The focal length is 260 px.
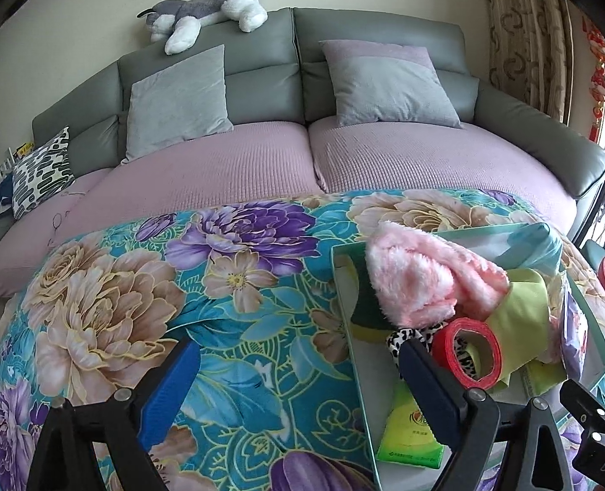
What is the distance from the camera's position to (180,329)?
22.8 centimetres

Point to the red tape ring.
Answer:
(468, 350)

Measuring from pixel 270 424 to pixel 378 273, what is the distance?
13.9cm

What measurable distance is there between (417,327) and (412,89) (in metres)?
0.761

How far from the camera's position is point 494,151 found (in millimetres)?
515

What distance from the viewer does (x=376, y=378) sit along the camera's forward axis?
179 mm

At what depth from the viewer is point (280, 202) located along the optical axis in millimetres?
383

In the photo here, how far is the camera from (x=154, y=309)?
0.248 m

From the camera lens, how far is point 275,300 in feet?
0.817

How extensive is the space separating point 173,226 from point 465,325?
38.7 cm

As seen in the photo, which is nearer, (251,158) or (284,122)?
(251,158)

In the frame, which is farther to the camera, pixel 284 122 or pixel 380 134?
pixel 284 122

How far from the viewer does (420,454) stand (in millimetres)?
112

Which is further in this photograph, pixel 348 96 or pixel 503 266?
pixel 348 96

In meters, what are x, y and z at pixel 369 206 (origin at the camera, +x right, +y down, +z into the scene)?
(0.094, -0.055, 0.353)

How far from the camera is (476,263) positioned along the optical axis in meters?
0.161

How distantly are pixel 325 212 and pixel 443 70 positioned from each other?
0.994 metres

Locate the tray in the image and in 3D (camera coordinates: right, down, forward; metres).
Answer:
(342, 299), at (0.035, 0.046, 0.216)

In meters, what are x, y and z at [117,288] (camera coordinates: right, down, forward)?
(-0.248, 0.052, 0.276)
